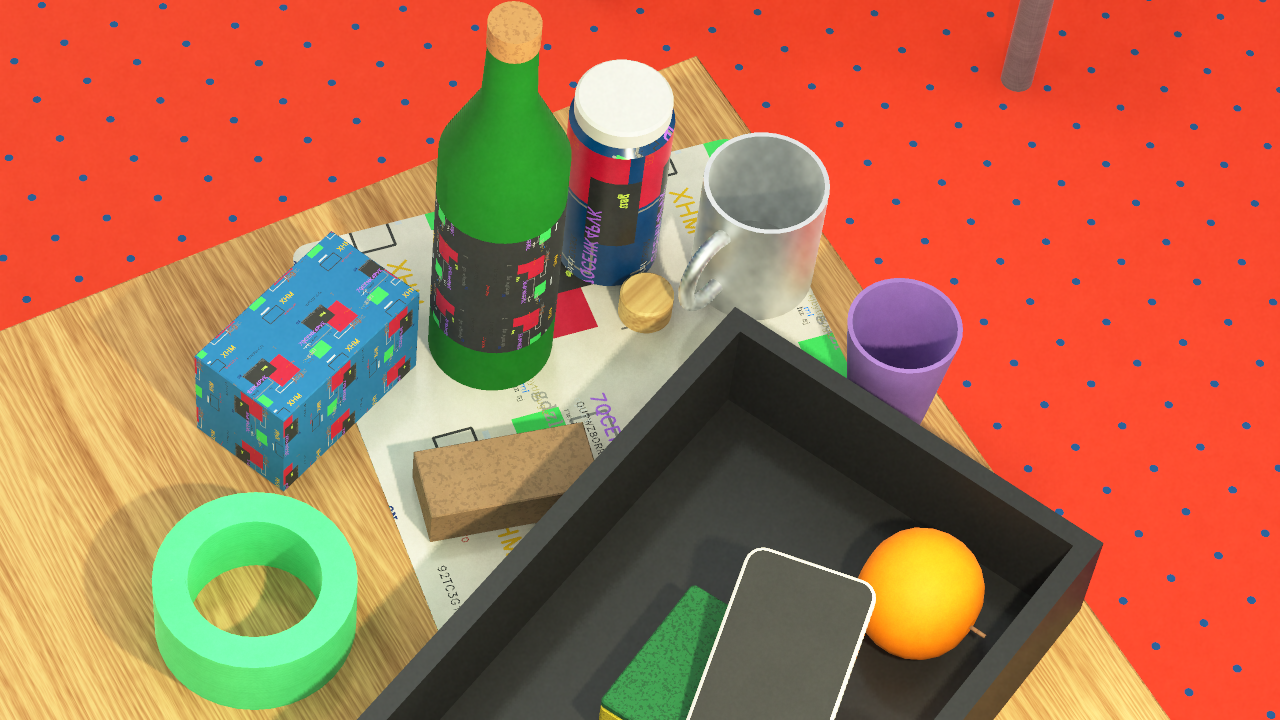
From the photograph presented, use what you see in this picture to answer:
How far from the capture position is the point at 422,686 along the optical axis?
6.562 ft

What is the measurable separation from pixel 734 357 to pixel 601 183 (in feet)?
0.427

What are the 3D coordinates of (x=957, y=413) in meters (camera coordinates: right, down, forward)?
(0.259, 0.044, 2.966)

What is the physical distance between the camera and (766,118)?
3124 millimetres

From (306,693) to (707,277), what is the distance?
37.1cm

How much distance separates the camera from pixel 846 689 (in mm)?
2095

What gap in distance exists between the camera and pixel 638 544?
2139 mm

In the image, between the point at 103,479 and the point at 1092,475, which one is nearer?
the point at 103,479

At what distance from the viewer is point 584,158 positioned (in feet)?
7.045

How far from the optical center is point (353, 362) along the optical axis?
2.117 metres

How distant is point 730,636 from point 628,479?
0.440ft

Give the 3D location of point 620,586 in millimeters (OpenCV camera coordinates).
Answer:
(-11, 132, 2122)

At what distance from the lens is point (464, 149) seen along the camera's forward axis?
2.036 meters

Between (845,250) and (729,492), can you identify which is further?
(845,250)

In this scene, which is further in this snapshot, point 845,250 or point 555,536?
point 845,250

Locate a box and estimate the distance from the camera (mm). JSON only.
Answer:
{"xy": [306, 360], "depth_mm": 2105}

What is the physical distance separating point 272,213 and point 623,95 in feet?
3.079

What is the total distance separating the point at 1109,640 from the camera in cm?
213.2
